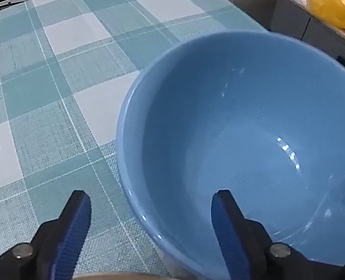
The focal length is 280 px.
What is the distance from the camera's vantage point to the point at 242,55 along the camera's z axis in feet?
0.64

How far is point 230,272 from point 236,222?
1.8cm

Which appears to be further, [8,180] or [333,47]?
[333,47]

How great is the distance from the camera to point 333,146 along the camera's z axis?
184mm

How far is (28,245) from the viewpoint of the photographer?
7.4 centimetres

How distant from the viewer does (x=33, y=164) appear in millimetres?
226

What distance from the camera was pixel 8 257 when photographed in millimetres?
67

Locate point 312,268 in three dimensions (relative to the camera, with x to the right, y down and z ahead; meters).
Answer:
(0.045, 0.041, 0.074)

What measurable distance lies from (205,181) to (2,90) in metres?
0.24

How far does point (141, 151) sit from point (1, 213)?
145 millimetres

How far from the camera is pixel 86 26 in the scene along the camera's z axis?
345 mm

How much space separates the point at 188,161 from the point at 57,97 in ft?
0.53

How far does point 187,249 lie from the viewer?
0.12m

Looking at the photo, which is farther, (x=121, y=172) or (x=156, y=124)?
(x=156, y=124)

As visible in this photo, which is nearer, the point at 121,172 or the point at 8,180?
the point at 121,172

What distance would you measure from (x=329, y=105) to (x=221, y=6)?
292 millimetres

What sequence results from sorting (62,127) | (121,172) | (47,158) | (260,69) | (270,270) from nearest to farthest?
(270,270)
(121,172)
(260,69)
(47,158)
(62,127)

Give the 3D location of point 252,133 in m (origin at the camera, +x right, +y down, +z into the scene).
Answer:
(0.064, -0.005, 0.217)

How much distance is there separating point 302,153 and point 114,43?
25.0cm

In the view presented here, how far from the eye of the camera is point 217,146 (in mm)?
212

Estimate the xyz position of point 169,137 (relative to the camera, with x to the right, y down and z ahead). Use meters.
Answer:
(-0.002, -0.002, 0.185)

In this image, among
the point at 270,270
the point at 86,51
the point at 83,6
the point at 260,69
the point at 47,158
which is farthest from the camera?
the point at 83,6

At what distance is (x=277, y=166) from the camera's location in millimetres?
206
